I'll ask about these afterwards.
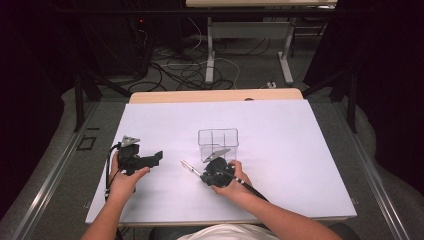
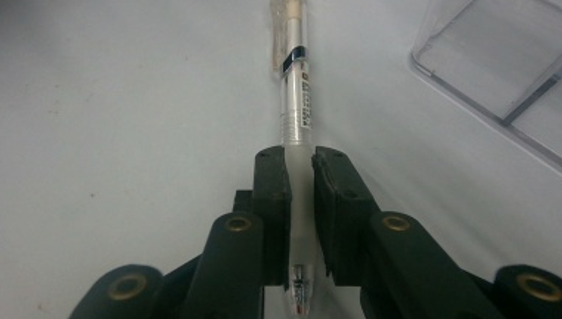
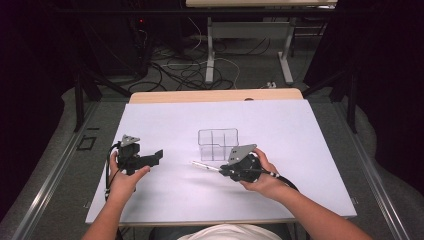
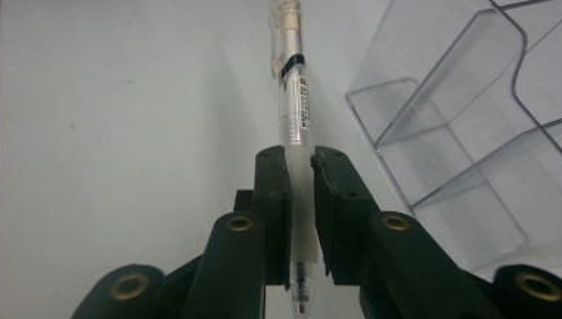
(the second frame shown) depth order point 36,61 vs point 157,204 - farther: point 36,61
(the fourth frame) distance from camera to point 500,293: 5.6 cm
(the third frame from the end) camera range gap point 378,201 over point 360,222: 3.9 cm
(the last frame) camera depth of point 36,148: 16.8 cm
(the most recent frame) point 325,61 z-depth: 22.5 cm
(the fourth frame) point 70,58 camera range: 19.9 cm
